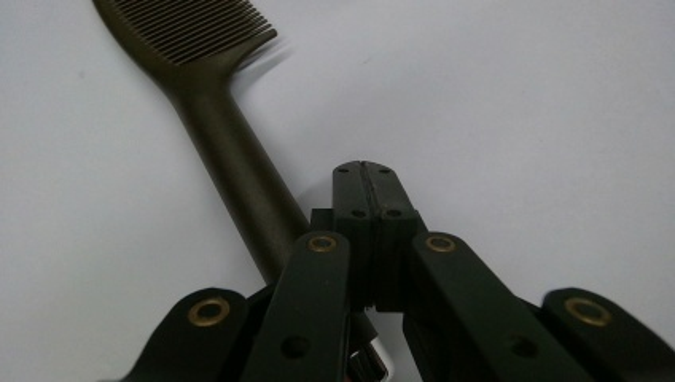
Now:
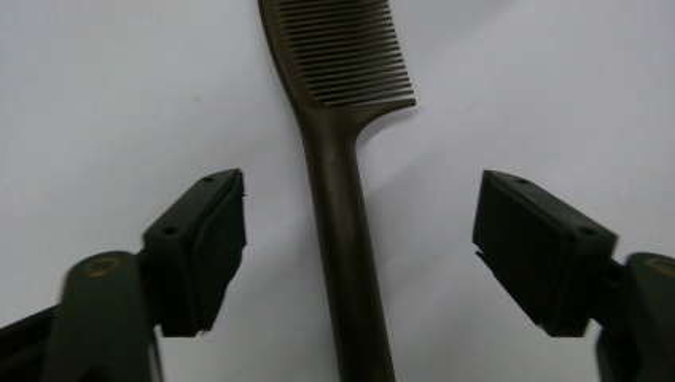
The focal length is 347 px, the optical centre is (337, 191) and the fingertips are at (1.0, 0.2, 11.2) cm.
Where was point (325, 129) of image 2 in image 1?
[192, 86]
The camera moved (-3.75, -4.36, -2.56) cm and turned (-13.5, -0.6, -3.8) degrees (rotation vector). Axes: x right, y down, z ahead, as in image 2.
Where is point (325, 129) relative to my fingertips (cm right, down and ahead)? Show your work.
In image 1: (192, 86)
Lens distortion: small
With the camera's turn undone = (192, 86) rotated by (13.5, 0.6, 3.8) degrees = (191, -22)
Shift in y = -22 - 129 = -151 px
Pixels from centre = -22 - 191 = -213 px
Depth = (focal length * move down - pixels from centre * move ahead) / shift = (347 * (-4.36) - (-213) * (-2.56)) / (-151) = (-1512.92 - 545.28) / (-151) = -2058.2 / (-151) = 13.6 cm
Right of the camera = (x - centre x) * depth / focal length = (325 - 337) * 13.6 / 347 = -0.5 cm
Down from the camera = (y - centre y) * depth / focal length = (129 - 191) * 13.6 / 347 = -2.4 cm
From the fingertips = (right, down, depth) - fingertips = (-0.5, -2.4, 13.6) - (1.0, 0.2, 11.2) = (-1.5, -2.6, 2.4) cm
Between the fingers? no
